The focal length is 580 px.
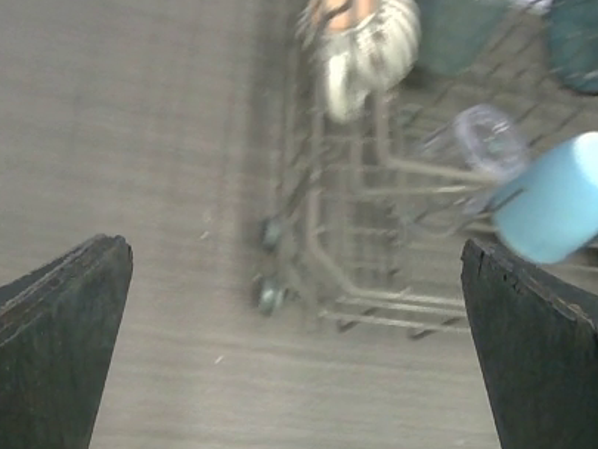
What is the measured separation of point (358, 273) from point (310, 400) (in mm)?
113

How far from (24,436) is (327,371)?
1.259 feet

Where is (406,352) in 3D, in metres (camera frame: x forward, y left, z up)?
(0.490, -0.090, -0.105)

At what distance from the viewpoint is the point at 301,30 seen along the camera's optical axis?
1.634ft

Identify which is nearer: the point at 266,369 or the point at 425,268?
the point at 266,369

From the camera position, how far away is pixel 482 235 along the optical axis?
55.1cm

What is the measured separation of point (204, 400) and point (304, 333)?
93 mm

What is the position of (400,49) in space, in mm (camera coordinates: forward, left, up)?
(458, -82, 142)

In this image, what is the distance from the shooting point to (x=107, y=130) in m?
0.497

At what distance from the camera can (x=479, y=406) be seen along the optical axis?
0.489 meters

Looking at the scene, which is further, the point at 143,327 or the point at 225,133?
the point at 225,133

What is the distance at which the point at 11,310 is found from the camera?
0.094 meters

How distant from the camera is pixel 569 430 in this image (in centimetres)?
9.2

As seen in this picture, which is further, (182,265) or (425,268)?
(425,268)

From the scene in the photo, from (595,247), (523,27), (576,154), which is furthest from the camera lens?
(523,27)

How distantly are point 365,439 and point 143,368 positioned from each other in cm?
17.5

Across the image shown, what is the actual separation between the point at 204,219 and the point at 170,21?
0.214 metres

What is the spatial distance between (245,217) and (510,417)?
394mm

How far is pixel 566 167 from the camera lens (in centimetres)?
44.2

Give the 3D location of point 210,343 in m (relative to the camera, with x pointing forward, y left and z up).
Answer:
(0.451, 0.067, -0.090)

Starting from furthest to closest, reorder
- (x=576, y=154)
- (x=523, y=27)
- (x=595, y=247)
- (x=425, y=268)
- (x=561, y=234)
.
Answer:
(x=523, y=27), (x=595, y=247), (x=425, y=268), (x=561, y=234), (x=576, y=154)

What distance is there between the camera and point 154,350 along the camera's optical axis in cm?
43.9

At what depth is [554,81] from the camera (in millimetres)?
653
